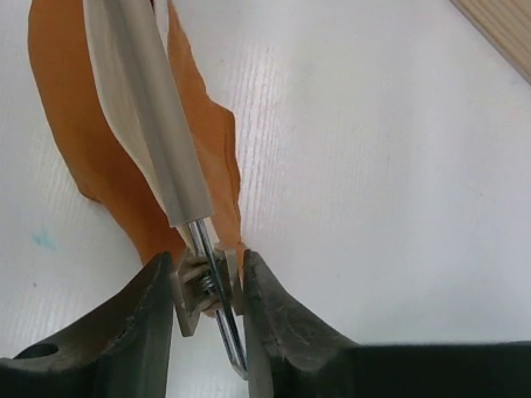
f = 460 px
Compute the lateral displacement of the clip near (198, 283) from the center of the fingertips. left by 0.3 cm
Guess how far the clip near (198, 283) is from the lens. 14.1 cm
